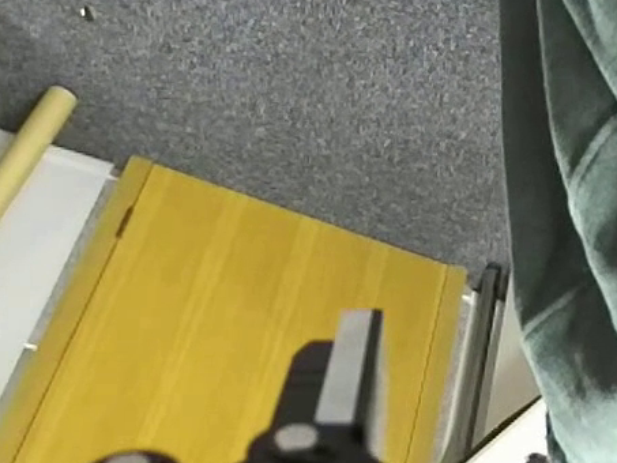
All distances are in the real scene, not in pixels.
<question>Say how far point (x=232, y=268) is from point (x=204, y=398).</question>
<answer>0.37 metres</answer>
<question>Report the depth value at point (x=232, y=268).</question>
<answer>2.58 metres</answer>
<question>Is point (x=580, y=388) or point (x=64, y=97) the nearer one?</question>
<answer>Point (x=580, y=388)</answer>
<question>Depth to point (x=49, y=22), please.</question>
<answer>2.43 metres</answer>
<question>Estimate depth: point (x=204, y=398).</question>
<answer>2.36 metres</answer>
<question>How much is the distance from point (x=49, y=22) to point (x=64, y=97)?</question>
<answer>0.25 metres</answer>
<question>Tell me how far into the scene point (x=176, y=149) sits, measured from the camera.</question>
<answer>2.71 metres</answer>
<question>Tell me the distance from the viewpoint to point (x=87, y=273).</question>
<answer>2.53 metres</answer>
